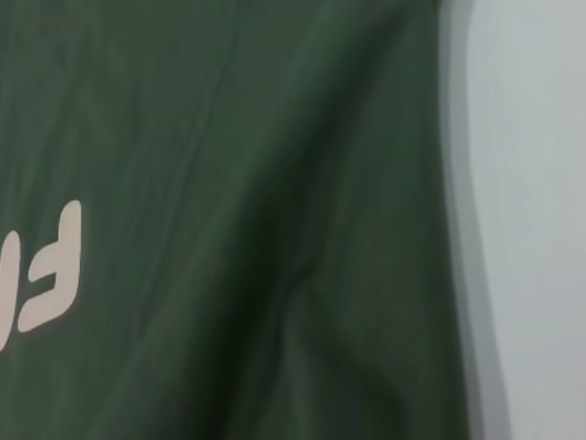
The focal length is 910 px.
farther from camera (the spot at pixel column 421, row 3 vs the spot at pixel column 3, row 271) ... spot at pixel column 3, row 271
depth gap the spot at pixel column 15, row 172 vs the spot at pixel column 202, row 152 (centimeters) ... 7.8
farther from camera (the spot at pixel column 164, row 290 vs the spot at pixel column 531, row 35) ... spot at pixel column 164, row 290
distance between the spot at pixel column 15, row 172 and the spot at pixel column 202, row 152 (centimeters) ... 11.6
